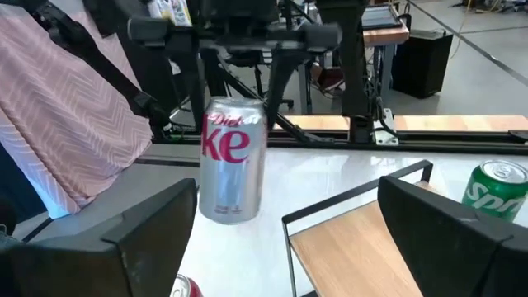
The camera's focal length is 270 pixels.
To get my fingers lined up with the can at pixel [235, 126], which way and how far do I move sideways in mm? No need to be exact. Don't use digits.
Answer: Thirty-five millimetres left.
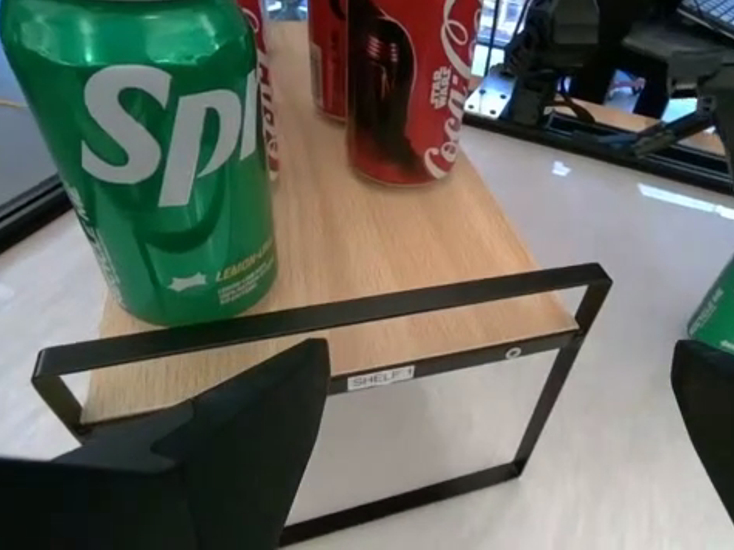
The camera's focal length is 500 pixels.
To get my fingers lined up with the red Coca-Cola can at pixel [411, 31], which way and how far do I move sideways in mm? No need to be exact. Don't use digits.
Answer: Twenty-three millimetres left.
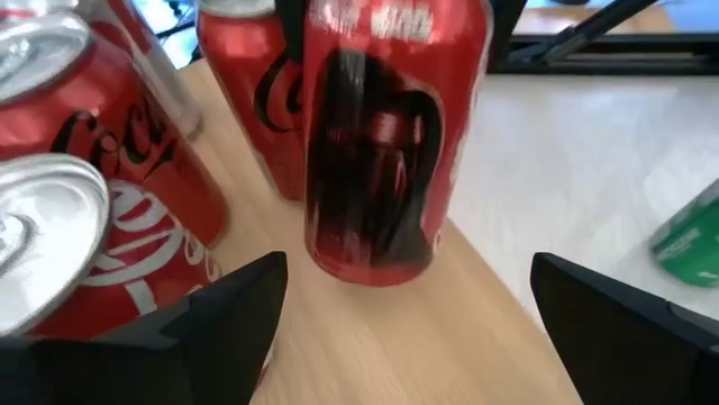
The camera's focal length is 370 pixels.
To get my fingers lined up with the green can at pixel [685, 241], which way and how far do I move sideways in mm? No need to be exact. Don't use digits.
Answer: Two hundred sixty millimetres right.
